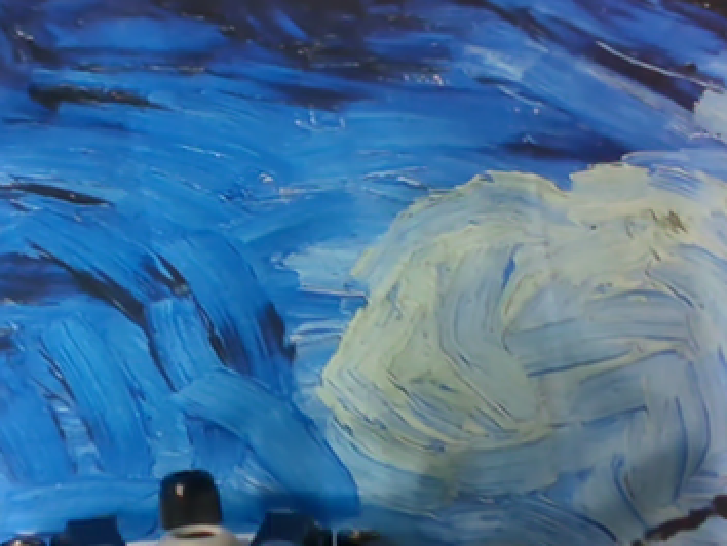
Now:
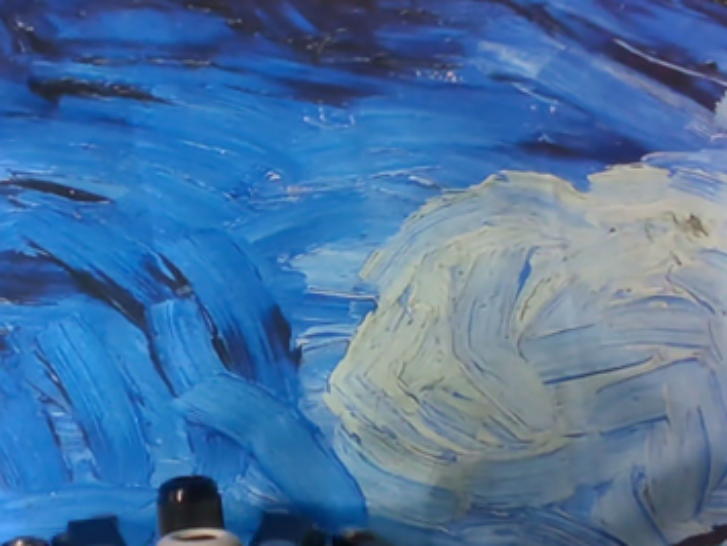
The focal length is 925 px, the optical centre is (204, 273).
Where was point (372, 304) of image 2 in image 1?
[362, 301]
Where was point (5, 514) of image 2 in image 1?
[13, 505]
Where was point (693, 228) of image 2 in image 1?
[672, 225]
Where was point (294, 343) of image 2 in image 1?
[288, 339]
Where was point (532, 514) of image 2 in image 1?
[517, 500]
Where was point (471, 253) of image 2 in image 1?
[457, 251]
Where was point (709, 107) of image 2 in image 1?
[688, 107]
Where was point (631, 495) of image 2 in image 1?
[612, 482]
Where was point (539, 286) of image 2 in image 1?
[522, 282]
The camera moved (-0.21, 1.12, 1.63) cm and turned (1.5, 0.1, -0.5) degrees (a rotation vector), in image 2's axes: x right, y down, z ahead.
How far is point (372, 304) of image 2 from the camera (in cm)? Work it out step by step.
Same point in image 1: (362, 301)
Lens distortion: small
Without the rotation = (362, 301) rotated by (-1.5, -0.1, 0.5) degrees = (360, 327)
Disparity in y = 327 − 304 = 23 px
Pixels from centre = 327 − 273 = 54 px
Depth = (focal length × move down − pixels from centre × move ahead) / disparity = (925 × 1.12 − 54 × 1.63) / 23 = (1036 − 88.02) / 23 = 947.98 / 23 = 41.2 cm
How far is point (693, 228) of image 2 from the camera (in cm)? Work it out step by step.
Same point in image 1: (672, 225)
Lens distortion: small
Without the rotation = (672, 225) rotated by (-1.5, -0.1, 0.5) degrees = (670, 253)
Disparity in y = 253 − 228 = 25 px
Pixels from centre = 253 − 273 = -20 px
Depth = (focal length × move down − pixels from centre × move ahead) / disparity = (925 × 1.12 − (-20) × 1.63) / 25 = (1036 − (-32.6)) / 25 = 1068.6 / 25 = 42.7 cm
